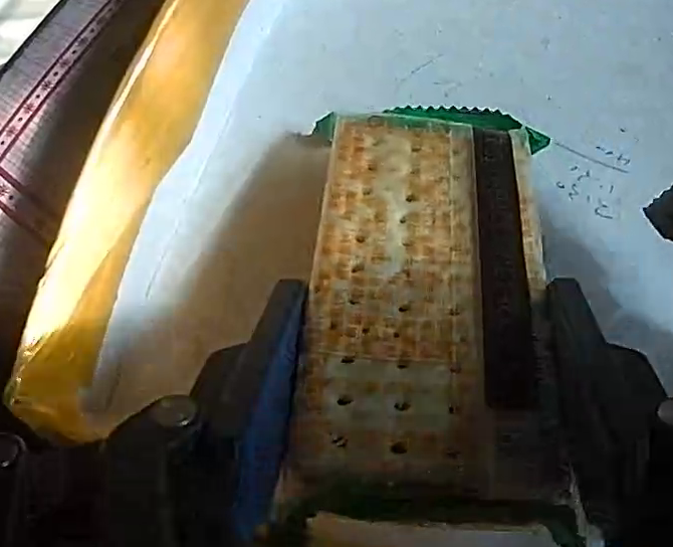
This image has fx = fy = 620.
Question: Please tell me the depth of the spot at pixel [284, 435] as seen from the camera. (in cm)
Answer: Estimated at 10.0 cm.

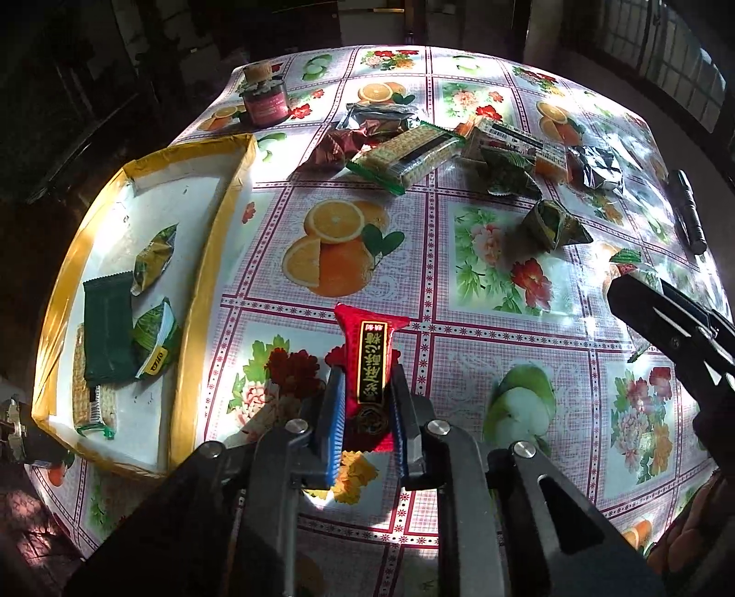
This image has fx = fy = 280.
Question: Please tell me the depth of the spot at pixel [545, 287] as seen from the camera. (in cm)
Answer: Estimated at 17.0 cm.

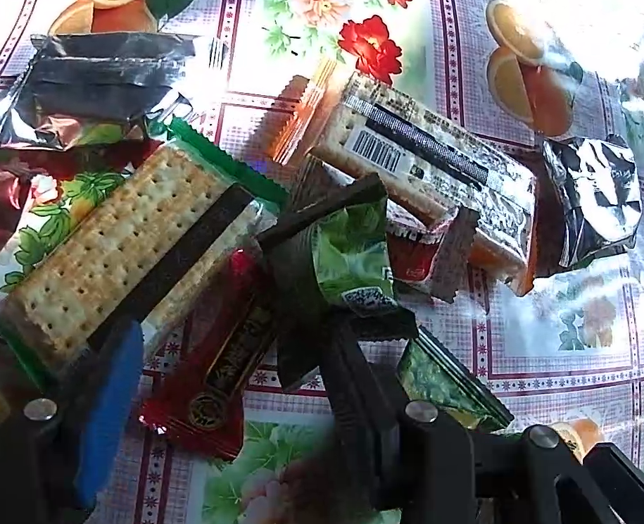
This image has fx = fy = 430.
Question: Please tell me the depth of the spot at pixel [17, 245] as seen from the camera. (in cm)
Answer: Estimated at 13.9 cm.

